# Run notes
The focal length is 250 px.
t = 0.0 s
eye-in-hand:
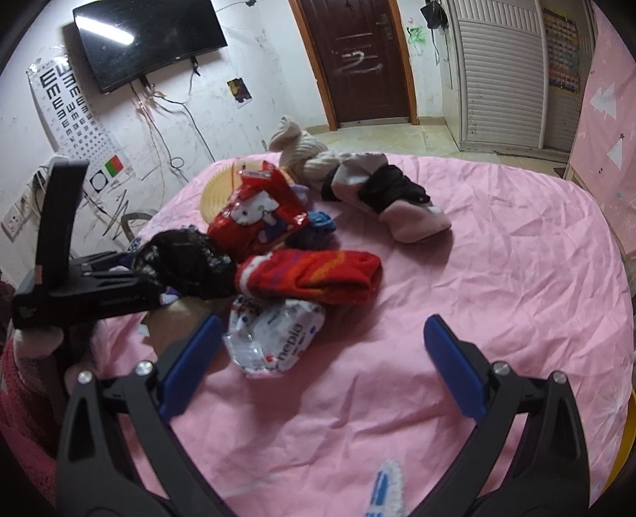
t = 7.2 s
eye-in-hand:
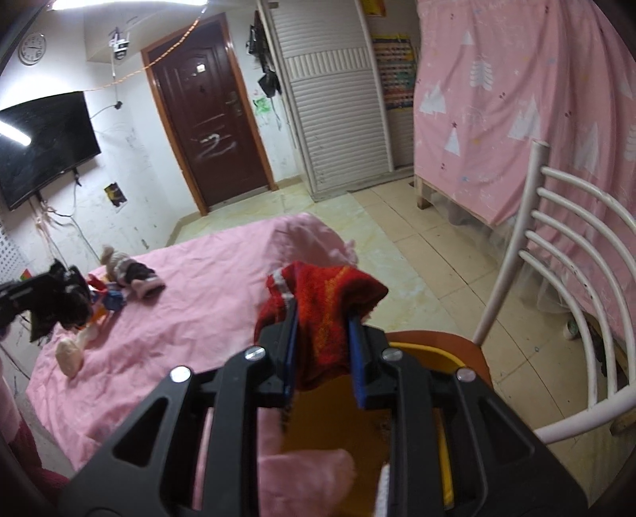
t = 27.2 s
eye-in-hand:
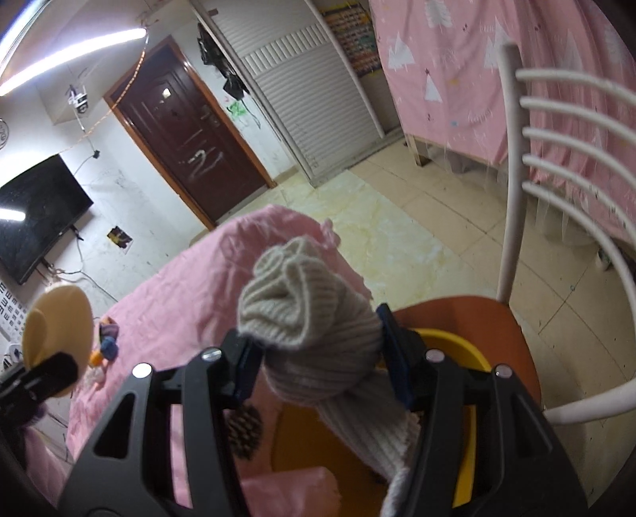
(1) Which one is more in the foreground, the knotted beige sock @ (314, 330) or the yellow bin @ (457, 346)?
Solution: the knotted beige sock
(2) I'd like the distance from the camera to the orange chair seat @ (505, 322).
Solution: roughly 34.6 cm
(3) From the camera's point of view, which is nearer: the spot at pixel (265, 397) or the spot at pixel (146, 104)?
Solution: the spot at pixel (265, 397)
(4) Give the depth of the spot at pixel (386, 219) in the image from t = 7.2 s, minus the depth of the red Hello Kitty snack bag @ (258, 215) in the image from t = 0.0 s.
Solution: 150.3 cm
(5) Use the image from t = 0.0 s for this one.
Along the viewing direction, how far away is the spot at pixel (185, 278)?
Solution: roughly 13.8 cm
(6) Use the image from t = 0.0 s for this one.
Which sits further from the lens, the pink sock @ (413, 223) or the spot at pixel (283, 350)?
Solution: the pink sock @ (413, 223)
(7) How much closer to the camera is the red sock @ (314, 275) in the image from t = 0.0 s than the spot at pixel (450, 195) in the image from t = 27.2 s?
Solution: 110.3 cm
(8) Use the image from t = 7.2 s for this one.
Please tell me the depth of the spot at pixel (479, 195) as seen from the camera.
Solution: roughly 102.6 cm
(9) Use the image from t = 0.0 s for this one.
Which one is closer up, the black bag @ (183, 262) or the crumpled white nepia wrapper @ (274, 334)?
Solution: the crumpled white nepia wrapper
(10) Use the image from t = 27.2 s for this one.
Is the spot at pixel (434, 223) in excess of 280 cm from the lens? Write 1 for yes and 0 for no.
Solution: 0
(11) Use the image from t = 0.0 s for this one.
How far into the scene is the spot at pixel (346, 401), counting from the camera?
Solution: roughly 10.1 cm
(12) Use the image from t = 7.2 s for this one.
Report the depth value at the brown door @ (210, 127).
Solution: roughly 205.1 cm
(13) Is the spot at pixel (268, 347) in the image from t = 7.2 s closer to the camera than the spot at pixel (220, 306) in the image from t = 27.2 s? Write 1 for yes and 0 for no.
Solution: 1
